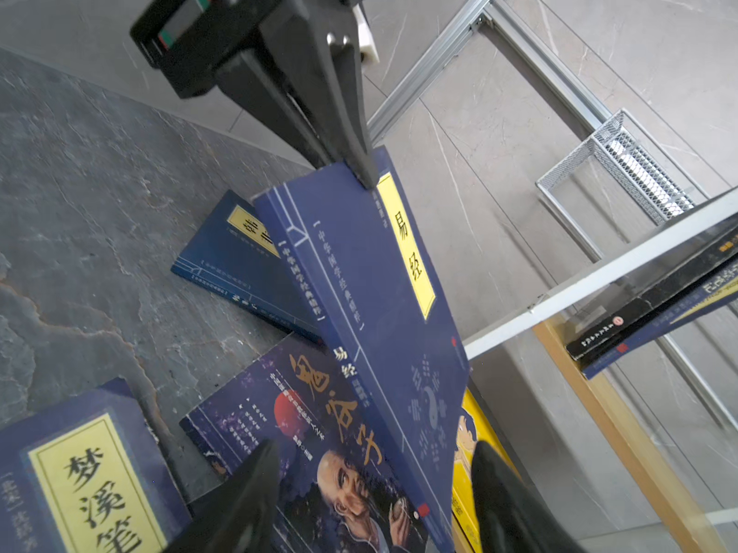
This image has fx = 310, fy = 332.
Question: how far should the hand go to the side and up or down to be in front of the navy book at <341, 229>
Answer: 1.8 cm to the left, 4.4 cm up.

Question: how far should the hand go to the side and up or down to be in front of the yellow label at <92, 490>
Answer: 13.8 cm to the left, 6.4 cm down.

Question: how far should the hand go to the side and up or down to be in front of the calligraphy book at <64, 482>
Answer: 14.7 cm to the left, 5.7 cm down.

